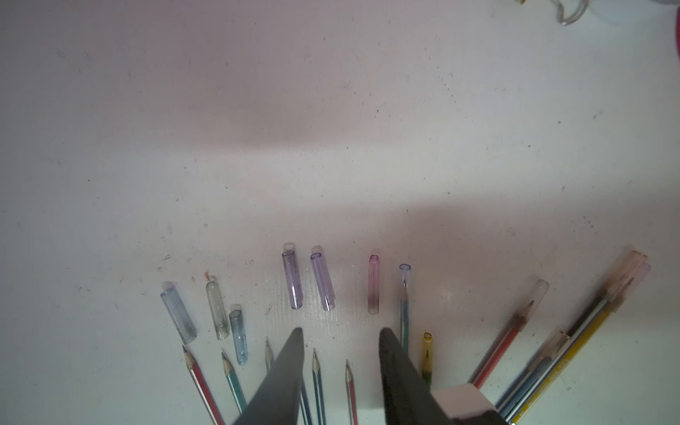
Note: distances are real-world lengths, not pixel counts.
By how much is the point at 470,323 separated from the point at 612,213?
147 mm

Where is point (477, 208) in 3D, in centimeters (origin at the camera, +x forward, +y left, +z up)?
(19.7, -11.3, 0.0)

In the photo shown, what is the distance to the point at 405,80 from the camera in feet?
0.578

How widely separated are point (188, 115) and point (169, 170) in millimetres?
42

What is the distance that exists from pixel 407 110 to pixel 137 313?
276mm

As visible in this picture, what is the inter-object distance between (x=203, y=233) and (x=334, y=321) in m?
0.132

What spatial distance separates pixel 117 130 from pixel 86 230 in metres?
0.081

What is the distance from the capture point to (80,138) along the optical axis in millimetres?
177

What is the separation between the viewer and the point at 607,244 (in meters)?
0.207

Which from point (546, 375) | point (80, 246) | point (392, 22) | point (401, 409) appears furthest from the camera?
point (546, 375)

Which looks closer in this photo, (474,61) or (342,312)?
(474,61)

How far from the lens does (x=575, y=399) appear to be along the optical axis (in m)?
0.239

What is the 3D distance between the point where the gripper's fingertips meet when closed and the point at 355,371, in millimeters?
159

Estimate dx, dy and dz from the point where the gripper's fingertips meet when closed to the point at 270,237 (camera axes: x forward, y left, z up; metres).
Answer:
(0.101, 0.059, 0.029)

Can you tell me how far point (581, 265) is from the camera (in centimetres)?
21.0

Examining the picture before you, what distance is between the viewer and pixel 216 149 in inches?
7.15

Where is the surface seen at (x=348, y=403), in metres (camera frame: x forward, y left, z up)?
(0.231, -0.007, -0.177)

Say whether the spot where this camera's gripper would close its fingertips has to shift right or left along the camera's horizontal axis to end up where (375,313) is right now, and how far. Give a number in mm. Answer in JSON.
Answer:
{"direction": "right", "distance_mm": 30}

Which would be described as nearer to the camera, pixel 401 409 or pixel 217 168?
pixel 401 409

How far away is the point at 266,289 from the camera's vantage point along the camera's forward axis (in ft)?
0.673

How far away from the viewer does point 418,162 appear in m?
0.188

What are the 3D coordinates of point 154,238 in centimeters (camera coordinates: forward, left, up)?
(19.3, 15.3, -2.3)

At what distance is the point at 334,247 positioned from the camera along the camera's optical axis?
0.654 feet

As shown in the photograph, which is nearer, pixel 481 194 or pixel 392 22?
pixel 392 22

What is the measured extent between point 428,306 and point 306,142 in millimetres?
170

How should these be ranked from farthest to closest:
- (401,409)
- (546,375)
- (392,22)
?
(546,375) → (392,22) → (401,409)

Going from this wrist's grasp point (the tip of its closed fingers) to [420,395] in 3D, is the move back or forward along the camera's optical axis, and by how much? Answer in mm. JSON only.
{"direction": "back", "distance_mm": 32}
